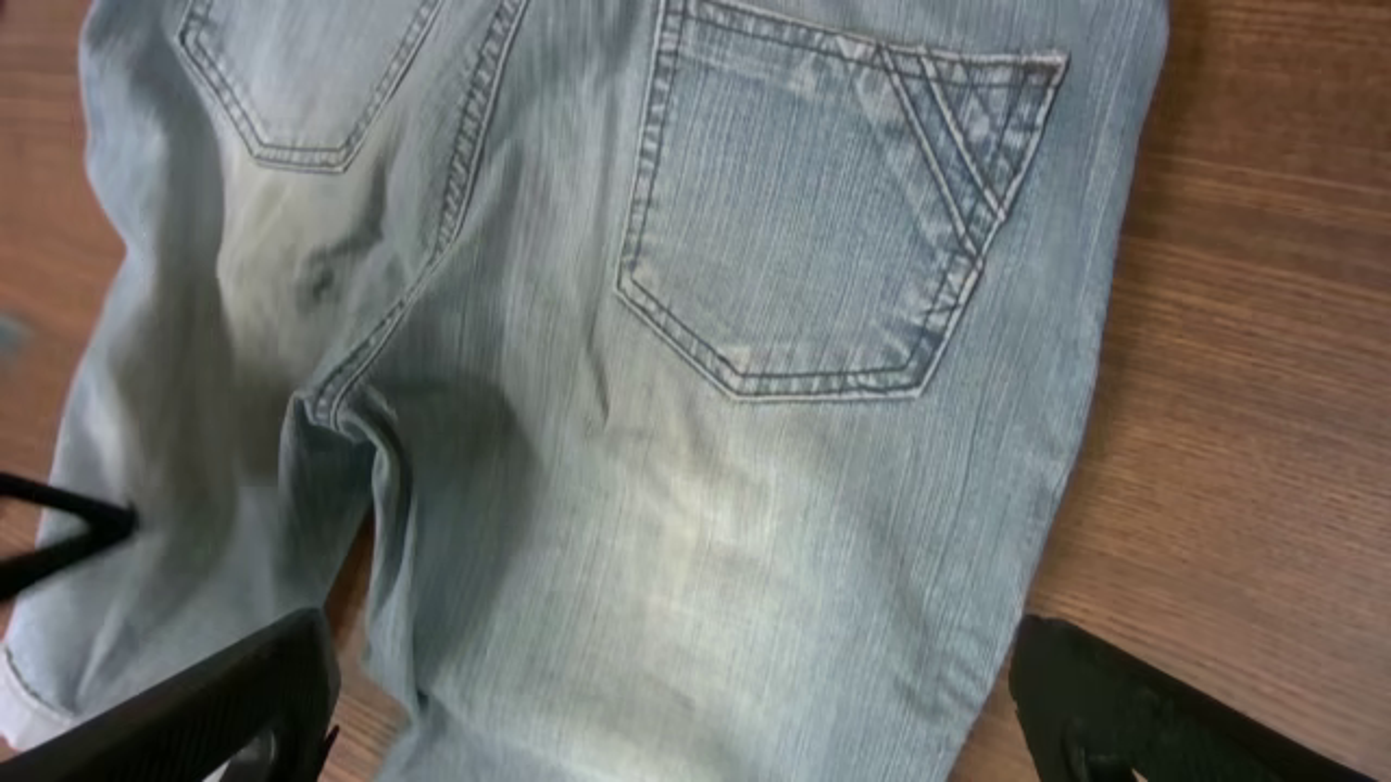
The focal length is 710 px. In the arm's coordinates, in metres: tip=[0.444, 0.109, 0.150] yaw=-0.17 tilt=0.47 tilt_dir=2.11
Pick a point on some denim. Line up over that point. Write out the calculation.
Denim: pixel (611, 285)
Spot straight below the gripper: (833, 454)
Gap right in the image ≈ -0.085 m
Gap up in the image ≈ 0.059 m
Image right, in the arm's axes = (cos(yaw), sin(yaw)) = (cos(-0.17), sin(-0.17)) = (0.986, -0.169)
Image up, in the arm's axes = (-sin(yaw), cos(yaw)) = (0.169, 0.986)
Move = gap right × image right + gap up × image up = -0.085 × (0.986, -0.169) + 0.059 × (0.169, 0.986) = (-0.074, 0.073) m
New position = tip + move = (0.444, 0.109) + (-0.074, 0.073) = (0.370, 0.182) m
Distance to move = √((-0.074)² + 0.073²) = 0.104 m
Already lined up (within 0.02 m)? 0.104 ≥ 0.02, so no
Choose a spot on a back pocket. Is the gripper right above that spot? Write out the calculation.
Back pocket: pixel (837, 148)
Spot straight below the gripper: (833, 454)
Gap right in the image ≈ 0.000 m
Gap up in the image ≈ 0.104 m
Image right, in the arm's axes = (cos(yaw), sin(yaw)) = (cos(-0.17), sin(-0.17)) = (0.986, -0.169)
Image up, in the arm's axes = (-sin(yaw), cos(yaw)) = (0.169, 0.986)
Move = gap right × image right + gap up × image up = 0.000 × (0.986, -0.169) + 0.104 × (0.169, 0.986) = (0.018, 0.103) m
New position = tip + move = (0.444, 0.109) + (0.018, 0.103) = (0.462, 0.212) m
Distance to move = √(0.018² + 0.103²) = 0.105 m
Lined up (within 0.02 m)? 0.105 ≥ 0.02, so no
